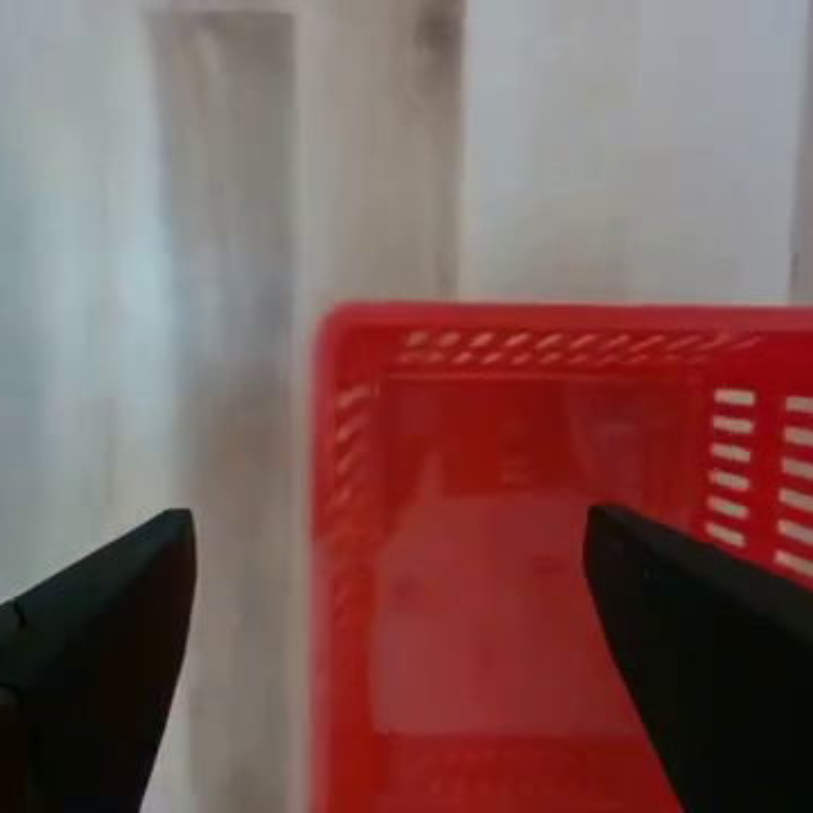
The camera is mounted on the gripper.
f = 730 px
* **the red basket near column 497, row 565 side relative to gripper (left/right):** right
* **Hand cam up/down from the gripper's centerline for the red basket near column 497, row 565:** down
